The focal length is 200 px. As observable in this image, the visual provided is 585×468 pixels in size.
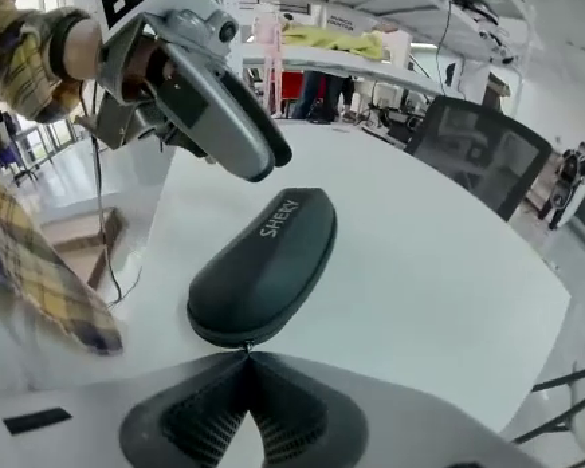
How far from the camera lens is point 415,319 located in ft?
0.56

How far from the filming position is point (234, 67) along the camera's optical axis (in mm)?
573

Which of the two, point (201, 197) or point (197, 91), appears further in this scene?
point (201, 197)

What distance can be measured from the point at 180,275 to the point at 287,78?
3.12 metres

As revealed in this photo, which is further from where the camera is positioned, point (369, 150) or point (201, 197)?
point (369, 150)

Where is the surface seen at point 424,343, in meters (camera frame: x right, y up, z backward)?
(0.120, -0.092, -0.153)

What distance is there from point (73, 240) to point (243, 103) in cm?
148.6

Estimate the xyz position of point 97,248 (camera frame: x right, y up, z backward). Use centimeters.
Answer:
(-120.5, -6.8, -89.7)

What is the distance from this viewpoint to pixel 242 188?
1.034ft

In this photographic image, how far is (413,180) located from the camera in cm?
41.1

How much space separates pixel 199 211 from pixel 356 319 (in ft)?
0.76

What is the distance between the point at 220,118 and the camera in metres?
0.10

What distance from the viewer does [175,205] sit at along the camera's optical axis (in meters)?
0.26

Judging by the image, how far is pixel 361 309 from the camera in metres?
0.18

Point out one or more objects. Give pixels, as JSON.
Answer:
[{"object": "case", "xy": [263, 268]}]

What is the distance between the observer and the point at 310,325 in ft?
0.52

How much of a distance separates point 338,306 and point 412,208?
23.7 cm

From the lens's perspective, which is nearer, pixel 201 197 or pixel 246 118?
pixel 246 118
